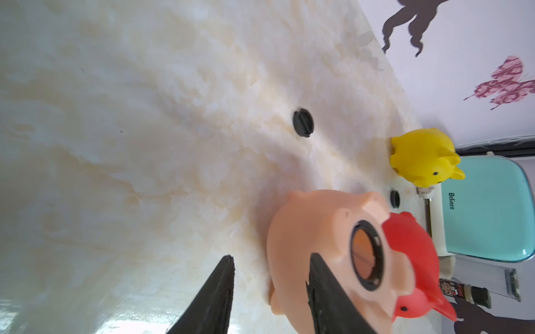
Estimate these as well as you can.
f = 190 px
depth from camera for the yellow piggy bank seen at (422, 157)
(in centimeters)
36.6

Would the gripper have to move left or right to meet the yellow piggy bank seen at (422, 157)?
right

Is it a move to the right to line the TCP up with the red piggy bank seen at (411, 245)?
Yes

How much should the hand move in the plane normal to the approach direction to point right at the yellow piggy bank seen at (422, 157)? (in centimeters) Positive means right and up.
(30.1, -7.4)

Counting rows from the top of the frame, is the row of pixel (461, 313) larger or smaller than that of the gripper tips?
Larger

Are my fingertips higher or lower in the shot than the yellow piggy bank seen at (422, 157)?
Lower

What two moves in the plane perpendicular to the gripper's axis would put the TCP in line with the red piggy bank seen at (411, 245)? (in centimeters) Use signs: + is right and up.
(16.3, -9.0)

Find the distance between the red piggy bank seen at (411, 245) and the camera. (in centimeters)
21.4

